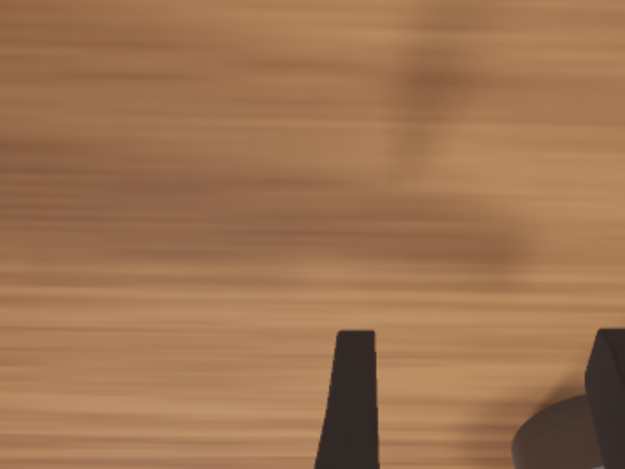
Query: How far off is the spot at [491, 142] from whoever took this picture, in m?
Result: 0.130
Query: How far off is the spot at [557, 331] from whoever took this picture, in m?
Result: 0.166
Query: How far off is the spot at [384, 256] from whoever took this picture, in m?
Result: 0.151
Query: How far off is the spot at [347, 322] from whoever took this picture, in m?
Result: 0.166
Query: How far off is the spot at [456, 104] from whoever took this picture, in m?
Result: 0.125
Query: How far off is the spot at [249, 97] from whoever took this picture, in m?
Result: 0.126
